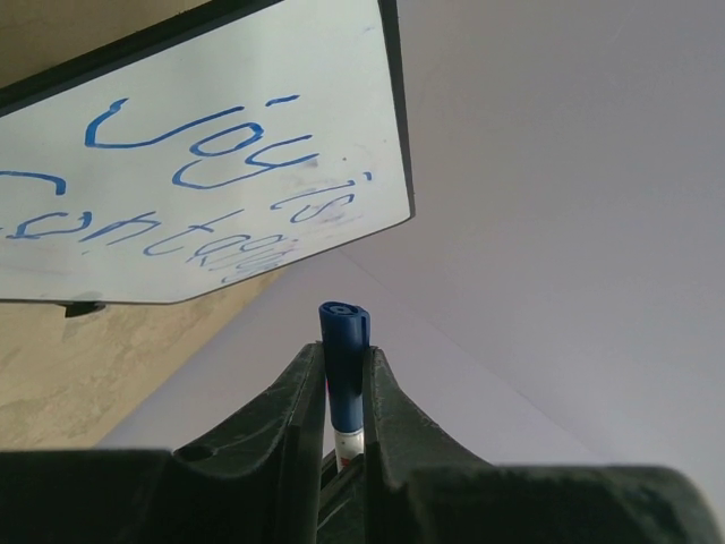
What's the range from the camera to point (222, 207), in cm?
30.2 centimeters
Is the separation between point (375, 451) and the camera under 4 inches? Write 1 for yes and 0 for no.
1
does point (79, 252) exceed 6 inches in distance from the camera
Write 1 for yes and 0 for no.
1
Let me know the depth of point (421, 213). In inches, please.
31.7 inches
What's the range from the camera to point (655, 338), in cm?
66.2 centimeters
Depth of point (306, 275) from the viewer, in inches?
39.3 inches
